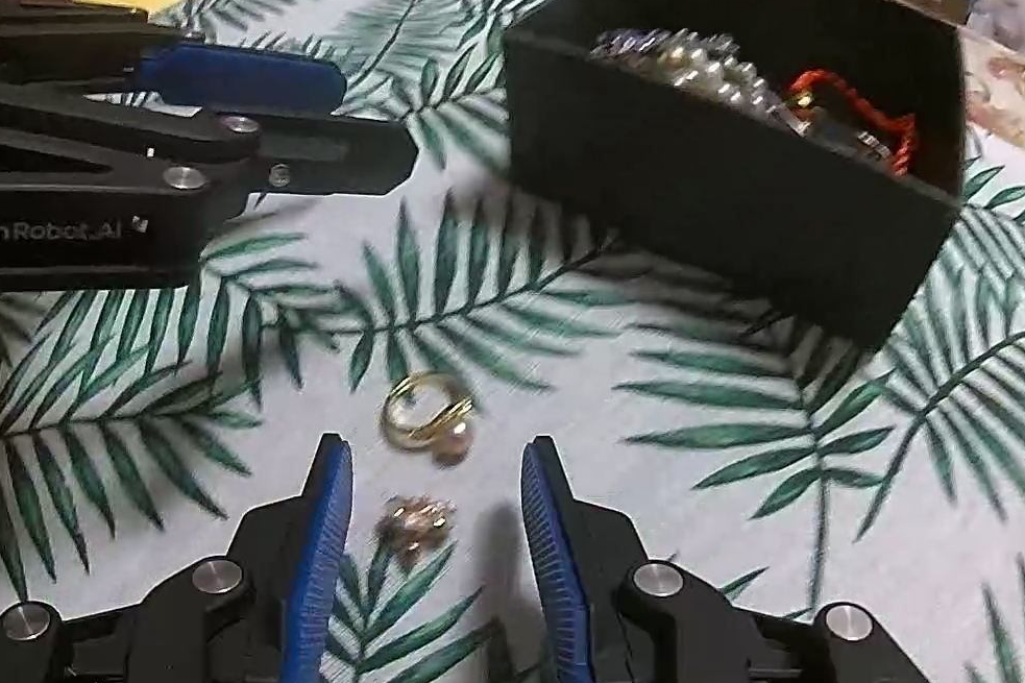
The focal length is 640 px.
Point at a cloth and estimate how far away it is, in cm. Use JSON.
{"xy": [964, 481], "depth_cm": 11.9}
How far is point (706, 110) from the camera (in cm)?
13.8
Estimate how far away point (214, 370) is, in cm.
17.1
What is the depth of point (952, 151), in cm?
12.8
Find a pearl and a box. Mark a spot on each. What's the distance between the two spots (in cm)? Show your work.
Pearl: pixel (428, 416), depth ≈ 15.5 cm
Box: pixel (726, 210), depth ≈ 15.4 cm
Difference across the image ≈ 9.3 cm
Depth difference = 15.5 - 15.4 = 0.1 cm
Straight-line distance = sqrt(difference across the image^2 + depth difference^2) = sqrt(9.3^2 + 0.1^2) = 9.3 cm
